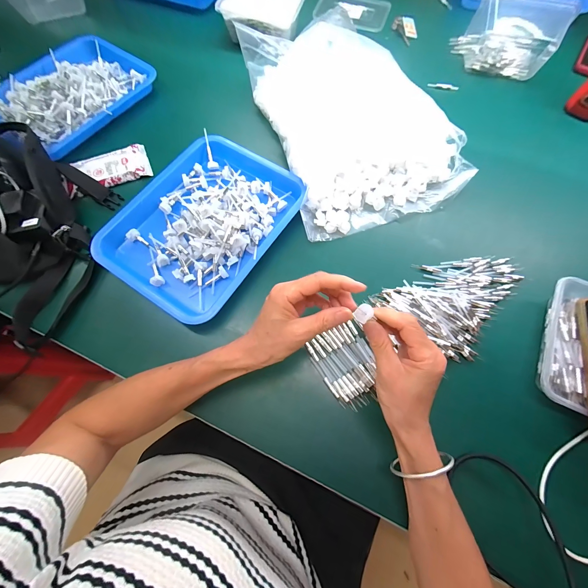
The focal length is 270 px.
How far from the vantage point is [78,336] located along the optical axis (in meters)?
0.374

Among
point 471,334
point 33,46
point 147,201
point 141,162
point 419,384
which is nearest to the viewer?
point 419,384

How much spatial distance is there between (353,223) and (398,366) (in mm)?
251

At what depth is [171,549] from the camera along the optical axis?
0.227 meters

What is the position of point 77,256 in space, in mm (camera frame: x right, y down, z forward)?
(-327, -56, 408)

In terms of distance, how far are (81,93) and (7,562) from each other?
66.8 cm

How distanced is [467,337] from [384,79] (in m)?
0.464

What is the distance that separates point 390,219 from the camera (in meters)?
0.435

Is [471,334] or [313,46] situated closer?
[471,334]

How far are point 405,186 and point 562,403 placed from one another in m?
0.359

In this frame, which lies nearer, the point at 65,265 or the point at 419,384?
the point at 419,384

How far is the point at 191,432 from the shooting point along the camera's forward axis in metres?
0.456

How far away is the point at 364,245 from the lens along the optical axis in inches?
17.14

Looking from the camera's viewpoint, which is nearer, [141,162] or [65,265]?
[65,265]

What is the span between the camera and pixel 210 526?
0.874ft

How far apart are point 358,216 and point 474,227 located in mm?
190

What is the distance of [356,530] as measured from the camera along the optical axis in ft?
1.335

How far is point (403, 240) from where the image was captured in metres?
0.434

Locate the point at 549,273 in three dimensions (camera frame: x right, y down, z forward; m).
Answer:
(0.385, -0.031, 0.406)

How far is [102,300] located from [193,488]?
0.970ft

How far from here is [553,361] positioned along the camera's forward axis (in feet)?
1.094

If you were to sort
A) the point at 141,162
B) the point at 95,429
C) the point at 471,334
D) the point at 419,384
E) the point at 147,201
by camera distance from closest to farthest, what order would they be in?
the point at 419,384 < the point at 95,429 < the point at 471,334 < the point at 147,201 < the point at 141,162

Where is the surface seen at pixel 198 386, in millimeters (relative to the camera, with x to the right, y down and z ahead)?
(-102, 99, 290)
